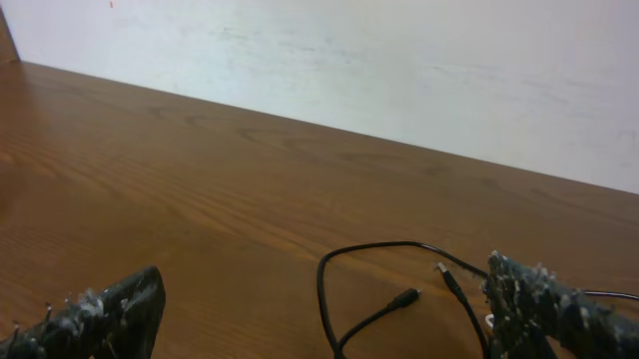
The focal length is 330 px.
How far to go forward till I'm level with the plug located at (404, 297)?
15.7 cm.
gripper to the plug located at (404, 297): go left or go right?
Right.
